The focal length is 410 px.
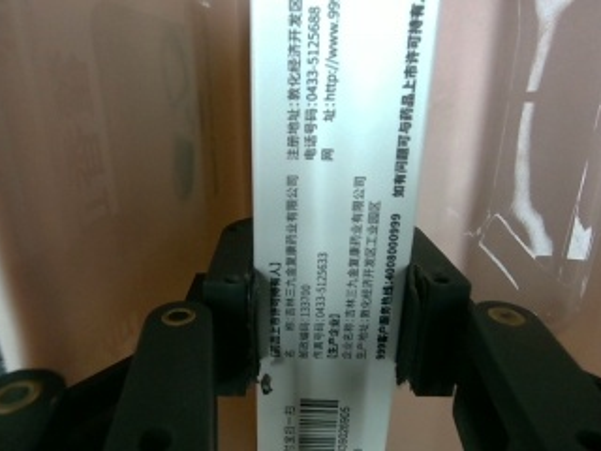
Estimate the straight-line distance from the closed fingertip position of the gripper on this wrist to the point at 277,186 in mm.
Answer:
52

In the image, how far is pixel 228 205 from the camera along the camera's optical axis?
0.170m

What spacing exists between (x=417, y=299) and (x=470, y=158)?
108mm

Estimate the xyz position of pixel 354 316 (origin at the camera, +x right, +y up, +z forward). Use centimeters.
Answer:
(0.9, -1.6, 7.2)

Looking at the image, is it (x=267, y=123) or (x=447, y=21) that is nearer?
(x=267, y=123)

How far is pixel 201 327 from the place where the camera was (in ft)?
0.209

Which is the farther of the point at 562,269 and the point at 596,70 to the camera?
the point at 562,269

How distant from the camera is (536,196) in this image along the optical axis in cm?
16.3

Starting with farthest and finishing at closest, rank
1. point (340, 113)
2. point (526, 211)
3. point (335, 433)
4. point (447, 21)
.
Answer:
point (526, 211), point (447, 21), point (335, 433), point (340, 113)

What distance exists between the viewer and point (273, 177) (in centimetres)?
6.3

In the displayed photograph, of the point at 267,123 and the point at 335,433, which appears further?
the point at 335,433

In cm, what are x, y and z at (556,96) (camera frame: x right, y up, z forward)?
(9.2, 4.7, 15.1)

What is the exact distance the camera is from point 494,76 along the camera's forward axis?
0.150 metres

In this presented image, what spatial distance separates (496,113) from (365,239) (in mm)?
116

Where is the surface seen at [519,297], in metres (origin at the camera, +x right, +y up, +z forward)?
(0.093, -0.031, 0.177)

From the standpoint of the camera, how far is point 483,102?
0.503 ft

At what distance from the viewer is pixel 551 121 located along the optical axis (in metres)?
0.154

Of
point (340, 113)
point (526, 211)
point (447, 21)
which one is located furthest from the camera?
point (526, 211)

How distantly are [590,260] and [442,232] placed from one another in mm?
61

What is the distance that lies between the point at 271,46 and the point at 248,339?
0.155 feet

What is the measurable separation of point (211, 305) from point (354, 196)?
30 millimetres

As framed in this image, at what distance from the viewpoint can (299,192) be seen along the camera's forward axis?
63 millimetres

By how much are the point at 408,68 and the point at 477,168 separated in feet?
0.381

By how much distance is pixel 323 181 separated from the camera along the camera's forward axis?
0.206 ft

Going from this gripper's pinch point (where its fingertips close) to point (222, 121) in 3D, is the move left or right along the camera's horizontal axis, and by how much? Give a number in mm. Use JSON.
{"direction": "left", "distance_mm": 34}

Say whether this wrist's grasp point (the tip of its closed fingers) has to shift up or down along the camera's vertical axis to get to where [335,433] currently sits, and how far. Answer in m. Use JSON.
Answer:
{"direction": "down", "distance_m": 0.036}

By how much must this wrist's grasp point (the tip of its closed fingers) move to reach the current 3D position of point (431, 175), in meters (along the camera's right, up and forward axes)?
(0.048, 0.026, 0.051)
